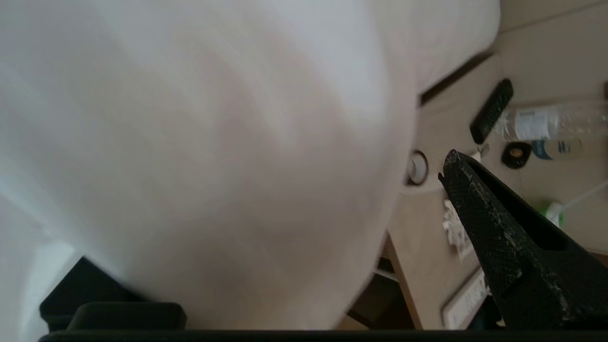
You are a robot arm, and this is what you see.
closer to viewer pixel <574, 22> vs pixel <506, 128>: pixel <574, 22>
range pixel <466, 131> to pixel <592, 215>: 38.3 centimetres
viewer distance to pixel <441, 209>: 52.8 centimetres
